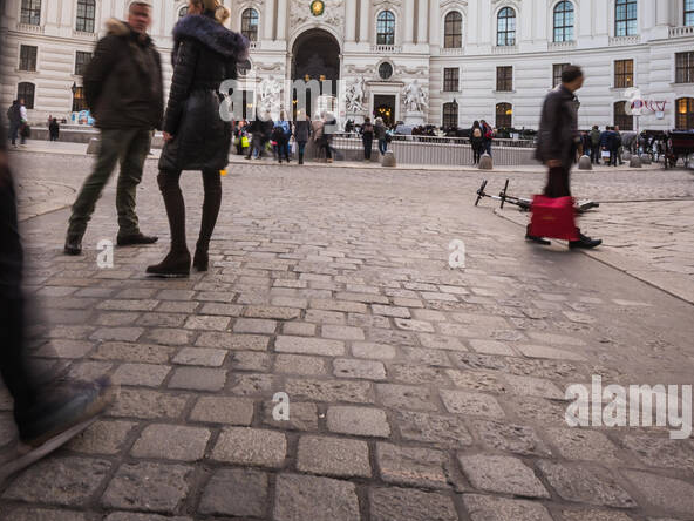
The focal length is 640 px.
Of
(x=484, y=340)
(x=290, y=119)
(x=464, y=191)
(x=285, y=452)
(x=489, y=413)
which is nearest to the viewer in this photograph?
(x=285, y=452)

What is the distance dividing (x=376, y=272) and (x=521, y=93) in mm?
40585

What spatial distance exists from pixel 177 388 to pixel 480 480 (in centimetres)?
114

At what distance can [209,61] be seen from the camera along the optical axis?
163 inches

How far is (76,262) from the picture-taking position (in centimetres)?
465

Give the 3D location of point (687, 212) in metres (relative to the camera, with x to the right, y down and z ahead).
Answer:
(5.15, -0.83, 10.40)

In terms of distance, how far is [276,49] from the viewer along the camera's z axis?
144ft

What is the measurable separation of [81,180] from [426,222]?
23.8ft

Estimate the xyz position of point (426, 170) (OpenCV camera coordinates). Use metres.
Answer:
(2.74, -3.36, 23.10)

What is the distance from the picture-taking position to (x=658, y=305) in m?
4.42

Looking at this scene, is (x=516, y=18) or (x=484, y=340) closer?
(x=484, y=340)

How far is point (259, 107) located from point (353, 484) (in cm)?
4334

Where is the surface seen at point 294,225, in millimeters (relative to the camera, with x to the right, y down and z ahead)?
(-618, -431, 7215)

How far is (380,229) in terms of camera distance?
7.39 metres

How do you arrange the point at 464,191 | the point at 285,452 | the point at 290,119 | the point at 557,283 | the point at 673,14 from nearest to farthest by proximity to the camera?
the point at 285,452 → the point at 557,283 → the point at 464,191 → the point at 673,14 → the point at 290,119

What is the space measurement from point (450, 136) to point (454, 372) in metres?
37.5

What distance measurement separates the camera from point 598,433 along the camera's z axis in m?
2.43

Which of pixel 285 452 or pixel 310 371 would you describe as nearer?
pixel 285 452

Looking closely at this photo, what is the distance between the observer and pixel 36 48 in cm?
4007

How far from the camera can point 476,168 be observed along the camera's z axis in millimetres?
25982

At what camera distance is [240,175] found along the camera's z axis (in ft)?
52.7

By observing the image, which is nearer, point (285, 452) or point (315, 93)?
point (285, 452)

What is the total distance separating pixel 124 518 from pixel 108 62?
4203 mm
